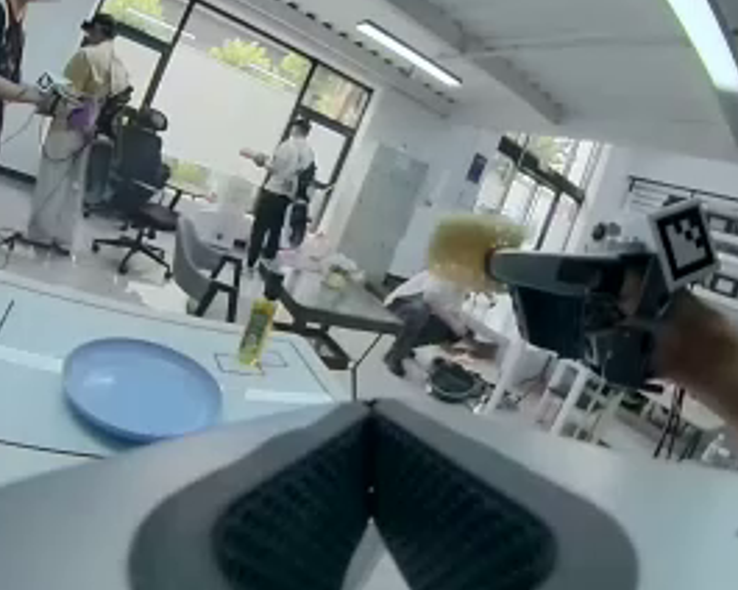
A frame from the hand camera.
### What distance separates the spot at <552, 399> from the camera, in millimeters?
3344 millimeters or so.

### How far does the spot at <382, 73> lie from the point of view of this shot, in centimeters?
The spot at <382, 73> sits about 452.6 centimeters away.

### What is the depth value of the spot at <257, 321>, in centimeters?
Approximately 85.0 centimeters.

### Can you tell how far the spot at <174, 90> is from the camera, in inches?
Depth: 156.0 inches.

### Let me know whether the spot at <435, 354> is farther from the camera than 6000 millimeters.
No

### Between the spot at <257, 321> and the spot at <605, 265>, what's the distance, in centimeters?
Approximately 68.5 centimeters.

